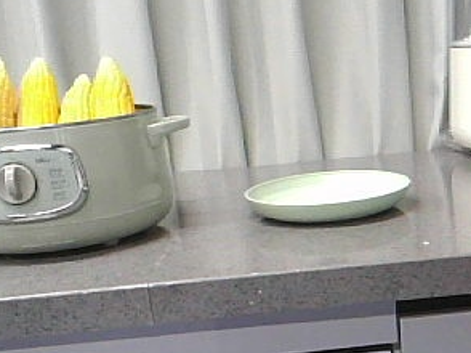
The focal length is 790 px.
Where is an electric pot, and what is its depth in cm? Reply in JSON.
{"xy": [53, 186], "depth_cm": 79.7}
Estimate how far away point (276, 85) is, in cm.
132.5
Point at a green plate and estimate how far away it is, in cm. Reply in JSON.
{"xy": [334, 190], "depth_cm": 102.5}
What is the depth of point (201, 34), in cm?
128.9
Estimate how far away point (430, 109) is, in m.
1.35
